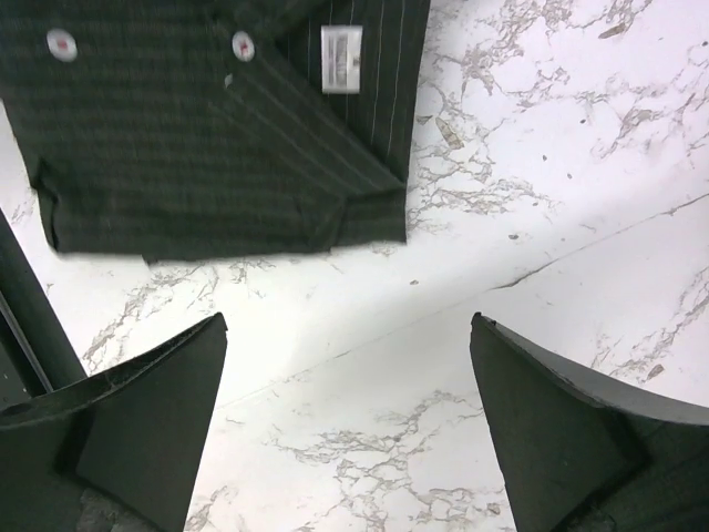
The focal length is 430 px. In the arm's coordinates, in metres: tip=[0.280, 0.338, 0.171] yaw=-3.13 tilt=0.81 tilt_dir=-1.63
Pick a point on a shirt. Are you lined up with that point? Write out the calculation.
Shirt: pixel (171, 146)
Going straight down, the gripper lands at: (331, 283)
Offset right in the image ≈ -0.095 m
Offset up in the image ≈ 0.085 m
Image right, in the arm's axes = (cos(yaw), sin(yaw)) = (cos(-3.13), sin(-3.13)) = (-1.000, -0.012)
Image up, in the arm's axes = (-sin(yaw), cos(yaw)) = (0.012, -1.000)
Move = offset right × image right + offset up × image up = -0.095 × (-1.000, -0.012) + 0.085 × (0.012, -1.000) = (0.096, -0.084) m
New position = tip + move = (0.280, 0.338) + (0.096, -0.084) = (0.376, 0.254) m
Distance to move = √(0.096² + (-0.084)²) = 0.128 m
Lined up (within 0.02 m)? 0.128 ≥ 0.02, so no
